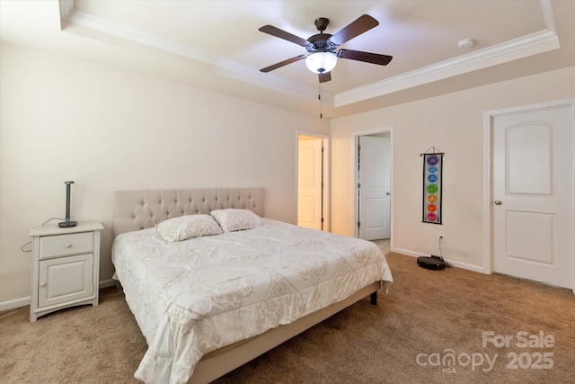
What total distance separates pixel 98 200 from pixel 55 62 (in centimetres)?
143

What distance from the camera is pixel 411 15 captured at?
221 cm

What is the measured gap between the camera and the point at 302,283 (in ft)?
5.79

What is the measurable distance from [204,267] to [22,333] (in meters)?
1.65

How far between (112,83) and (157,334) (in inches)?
111

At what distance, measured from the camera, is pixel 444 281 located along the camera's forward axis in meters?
3.11

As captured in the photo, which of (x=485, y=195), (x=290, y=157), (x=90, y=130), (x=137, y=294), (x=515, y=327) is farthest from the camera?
(x=290, y=157)

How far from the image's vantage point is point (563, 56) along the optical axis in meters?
2.55

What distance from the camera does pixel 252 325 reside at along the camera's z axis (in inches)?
58.7

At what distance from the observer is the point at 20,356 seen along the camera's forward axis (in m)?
1.75

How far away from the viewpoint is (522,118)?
3.14 metres

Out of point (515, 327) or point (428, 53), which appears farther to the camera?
point (428, 53)

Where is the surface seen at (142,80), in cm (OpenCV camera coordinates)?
(-172, -132, 305)

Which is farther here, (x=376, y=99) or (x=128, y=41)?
(x=376, y=99)

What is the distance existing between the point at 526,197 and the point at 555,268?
851 millimetres

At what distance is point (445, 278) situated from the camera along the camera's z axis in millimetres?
3223

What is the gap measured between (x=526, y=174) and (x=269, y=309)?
11.6 feet

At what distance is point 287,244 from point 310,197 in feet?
10.1

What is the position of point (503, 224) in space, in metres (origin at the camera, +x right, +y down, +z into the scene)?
(2.80, 0.42, 3.32)

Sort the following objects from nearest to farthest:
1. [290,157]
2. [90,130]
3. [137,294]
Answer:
[137,294] < [90,130] < [290,157]

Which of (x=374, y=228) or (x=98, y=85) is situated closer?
(x=98, y=85)

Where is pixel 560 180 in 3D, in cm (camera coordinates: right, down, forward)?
(310, -13, 292)

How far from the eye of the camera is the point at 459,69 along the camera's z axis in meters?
3.00
